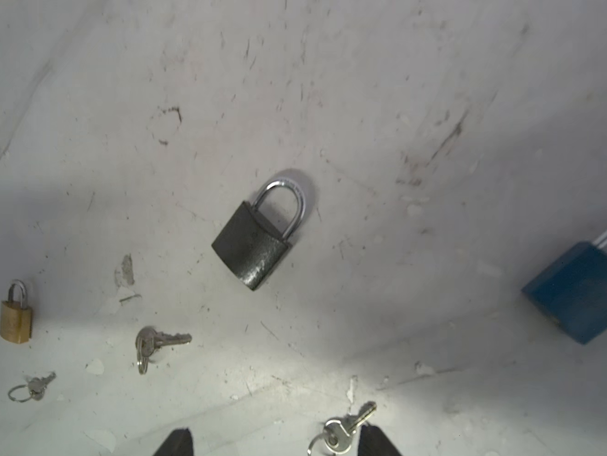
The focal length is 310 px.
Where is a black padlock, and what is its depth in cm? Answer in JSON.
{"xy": [252, 245], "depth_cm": 14.8}
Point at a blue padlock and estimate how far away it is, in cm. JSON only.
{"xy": [586, 291], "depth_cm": 10.5}
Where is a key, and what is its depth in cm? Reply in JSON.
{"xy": [340, 429], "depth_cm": 14.9}
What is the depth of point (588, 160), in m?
0.111
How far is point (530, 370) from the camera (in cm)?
12.1
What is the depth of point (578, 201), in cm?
11.2
